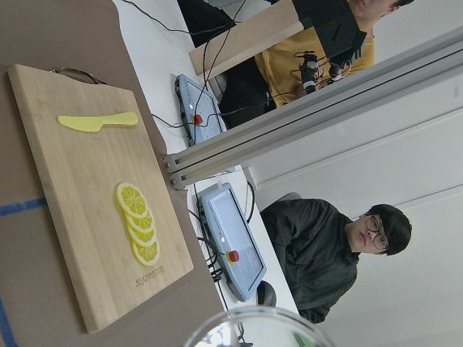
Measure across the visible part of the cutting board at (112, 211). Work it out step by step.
Actual size ≈ 32.4 cm
Edge pixels: (70, 79), (141, 302)
Apparent size = √((141 - 70)² + (302 - 79)²) = 234 px
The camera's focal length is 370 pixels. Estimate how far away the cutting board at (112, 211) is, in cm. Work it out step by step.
Distance = focal length · actual size / apparent size = 370 · 32.4 / 234 = 51.2 cm
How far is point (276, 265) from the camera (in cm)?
132.7
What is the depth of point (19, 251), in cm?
38.8
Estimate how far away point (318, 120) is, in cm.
59.2
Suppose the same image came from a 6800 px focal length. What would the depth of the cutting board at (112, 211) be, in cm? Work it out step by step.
Distance = focal length · actual size / apparent size = 6800 · 32.4 / 234 = 941.5 cm
